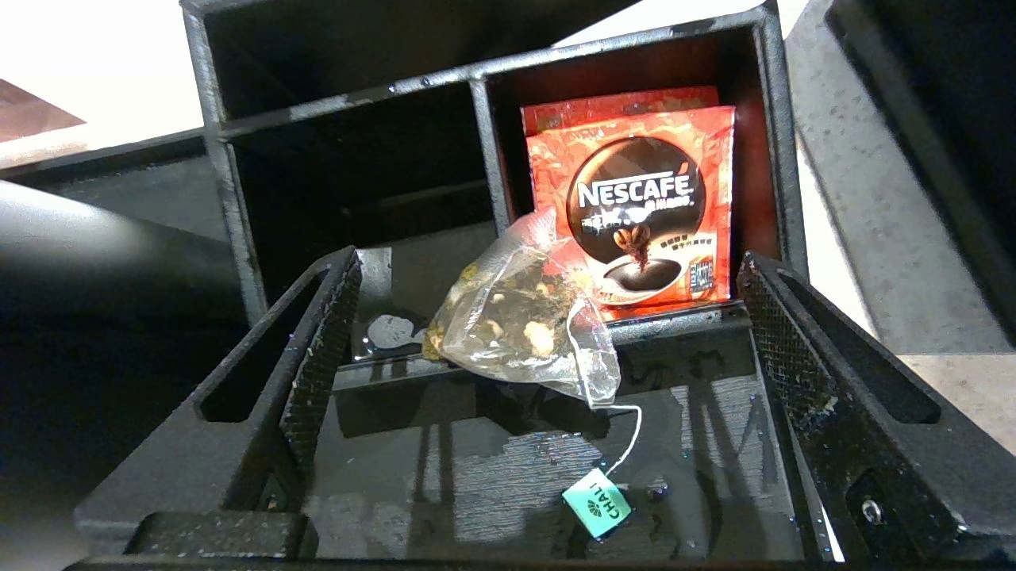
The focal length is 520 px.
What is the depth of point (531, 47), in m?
0.179
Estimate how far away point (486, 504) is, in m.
0.200
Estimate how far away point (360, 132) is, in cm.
16.0
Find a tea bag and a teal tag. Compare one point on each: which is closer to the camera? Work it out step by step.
Tea bag: pixel (525, 318), depth ≈ 13.3 cm
Teal tag: pixel (596, 503), depth ≈ 19.2 cm
Depths: 13.3 < 19.2
Closer to the camera: tea bag
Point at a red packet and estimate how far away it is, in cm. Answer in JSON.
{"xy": [635, 198], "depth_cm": 16.6}
